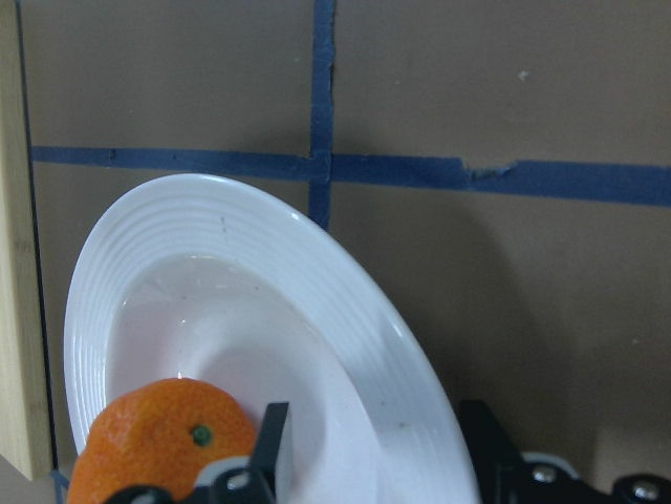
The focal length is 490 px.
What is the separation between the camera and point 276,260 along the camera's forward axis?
0.155 meters

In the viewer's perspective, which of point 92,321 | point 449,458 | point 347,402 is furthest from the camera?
point 92,321

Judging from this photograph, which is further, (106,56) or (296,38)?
(106,56)

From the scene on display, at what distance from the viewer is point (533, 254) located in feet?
0.459

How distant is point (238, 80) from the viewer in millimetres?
198

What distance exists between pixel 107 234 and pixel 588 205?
180 mm

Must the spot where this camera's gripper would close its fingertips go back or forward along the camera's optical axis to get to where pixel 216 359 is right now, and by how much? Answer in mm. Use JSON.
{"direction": "forward", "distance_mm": 52}

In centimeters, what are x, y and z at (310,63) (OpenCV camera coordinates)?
(-1.0, -6.8, 17.6)

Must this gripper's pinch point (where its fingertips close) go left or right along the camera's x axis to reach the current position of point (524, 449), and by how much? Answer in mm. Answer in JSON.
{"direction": "right", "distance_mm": 46}

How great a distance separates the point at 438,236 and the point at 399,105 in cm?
4.4

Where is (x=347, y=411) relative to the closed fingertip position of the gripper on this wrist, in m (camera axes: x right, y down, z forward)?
(-0.008, -0.001, 0.013)

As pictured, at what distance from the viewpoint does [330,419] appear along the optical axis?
18.0 cm

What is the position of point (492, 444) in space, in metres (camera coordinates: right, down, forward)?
(0.040, 0.050, 0.126)

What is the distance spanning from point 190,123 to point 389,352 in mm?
145

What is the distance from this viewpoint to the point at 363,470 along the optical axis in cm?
17.4

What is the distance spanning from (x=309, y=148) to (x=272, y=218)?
0.041 meters

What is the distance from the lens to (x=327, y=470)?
0.613ft

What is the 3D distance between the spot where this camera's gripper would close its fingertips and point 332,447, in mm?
31

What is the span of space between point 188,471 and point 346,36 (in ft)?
0.510

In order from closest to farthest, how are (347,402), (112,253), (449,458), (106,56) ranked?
(449,458), (347,402), (112,253), (106,56)

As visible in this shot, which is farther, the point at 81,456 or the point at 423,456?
the point at 81,456

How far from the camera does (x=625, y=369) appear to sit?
5.13 inches

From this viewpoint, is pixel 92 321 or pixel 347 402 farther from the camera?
pixel 92 321

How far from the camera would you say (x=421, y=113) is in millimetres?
154

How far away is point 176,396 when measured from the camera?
181 millimetres

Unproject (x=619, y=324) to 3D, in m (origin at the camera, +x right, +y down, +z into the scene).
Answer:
(0.075, 0.019, 0.130)

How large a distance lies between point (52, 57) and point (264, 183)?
7.15 inches
